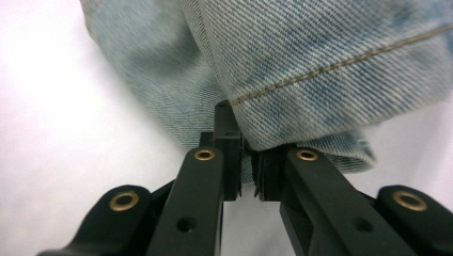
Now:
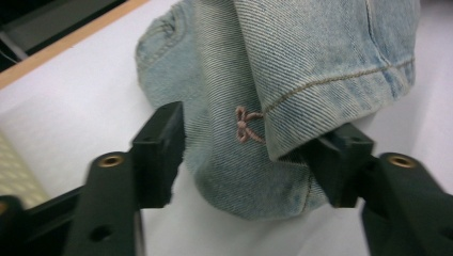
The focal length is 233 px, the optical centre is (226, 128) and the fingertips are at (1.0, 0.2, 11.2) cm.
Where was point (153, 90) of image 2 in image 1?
[109, 47]
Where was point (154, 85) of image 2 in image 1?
[108, 40]
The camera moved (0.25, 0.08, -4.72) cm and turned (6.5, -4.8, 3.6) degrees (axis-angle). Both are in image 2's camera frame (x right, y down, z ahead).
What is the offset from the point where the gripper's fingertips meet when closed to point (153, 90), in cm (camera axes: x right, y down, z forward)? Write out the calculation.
Same point in image 1: (109, 47)
Lens distortion: small
Without the rotation = (109, 47) rotated by (-6.5, 4.8, -3.6) degrees = (132, 84)
Disparity in x = 132 - 153 = -21 px
Pixels from centre = 132 - 226 = -94 px
Depth = (focal length · move right - pixels from centre · move ahead) / disparity = (233 · 0.25 - (-94) · (-4.72)) / (-21) = (58.25 - 443.68) / (-21) = -385.43 / (-21) = 18.4 cm
Right of the camera = (x - centre x) · depth / focal length = (153 - 226) · 18.4 / 233 = -5.8 cm
Down from the camera = (y - centre y) · depth / focal length = (90 - 128) · 18.4 / 233 = -3.0 cm
From the fingertips = (right, down, depth) - fingertips = (-5.8, -3.0, 18.4) - (1.0, 0.2, 11.2) = (-6.8, -3.2, 7.2) cm
If I closed now, would that point be between the fingertips? no
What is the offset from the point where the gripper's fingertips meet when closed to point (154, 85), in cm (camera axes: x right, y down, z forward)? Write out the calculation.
Same point in image 1: (108, 40)
Lens distortion: small
Without the rotation = (108, 40) rotated by (-6.5, 4.8, -3.6) degrees = (131, 78)
Disparity in x = 131 - 154 = -23 px
Pixels from centre = 131 - 226 = -95 px
Depth = (focal length · move right - pixels from centre · move ahead) / disparity = (233 · 0.25 - (-95) · (-4.72)) / (-23) = (58.25 - 448.4) / (-23) = -390.15 / (-23) = 17.0 cm
Right of the camera = (x - centre x) · depth / focal length = (154 - 226) · 17.0 / 233 = -5.3 cm
Down from the camera = (y - centre y) · depth / focal length = (85 - 128) · 17.0 / 233 = -3.1 cm
From the fingertips = (right, down, depth) - fingertips = (-5.3, -3.1, 17.0) - (1.0, 0.2, 11.2) = (-6.3, -3.3, 5.8) cm
If I closed now, would that point be between the fingertips? no
